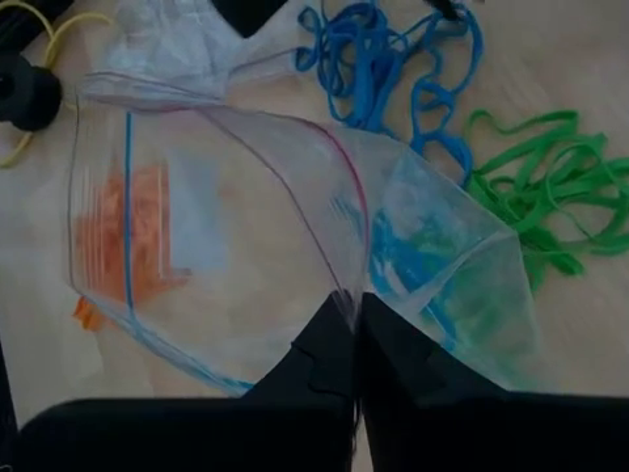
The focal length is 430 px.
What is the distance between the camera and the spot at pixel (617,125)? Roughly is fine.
That's 24 cm.
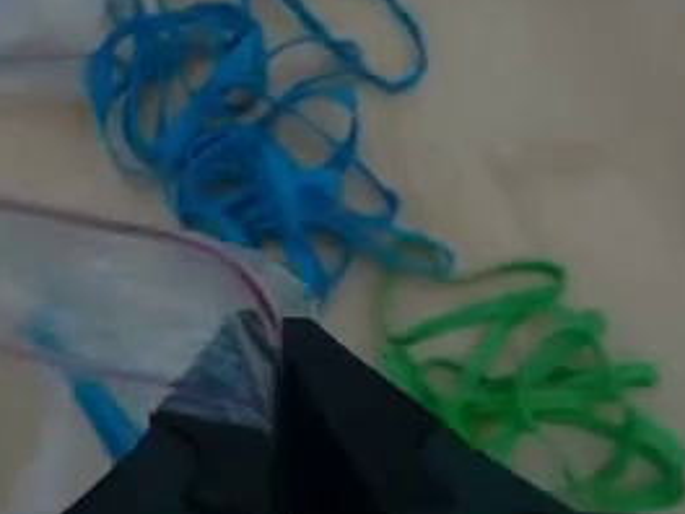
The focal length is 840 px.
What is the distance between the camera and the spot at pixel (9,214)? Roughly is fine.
That's 31 cm.
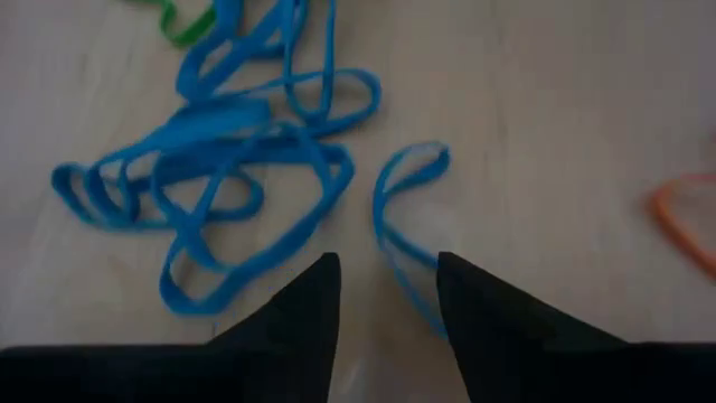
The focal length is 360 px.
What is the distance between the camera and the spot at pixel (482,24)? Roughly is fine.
That's 14 cm.
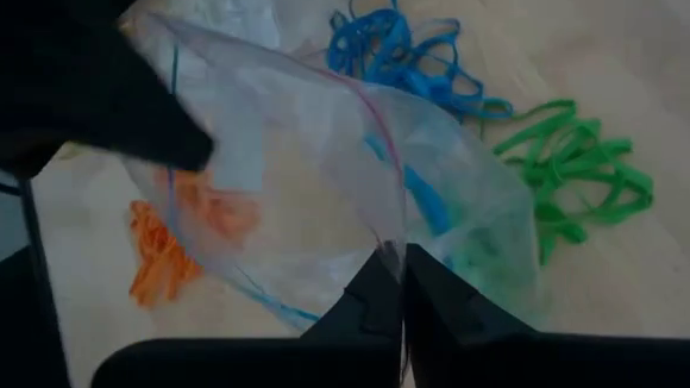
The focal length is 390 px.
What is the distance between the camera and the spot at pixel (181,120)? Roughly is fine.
That's 14 cm.
